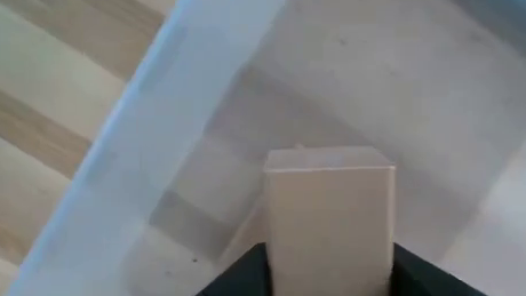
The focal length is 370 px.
Image vertical correction to aim the gripper at the tan block at (328, 185) = up
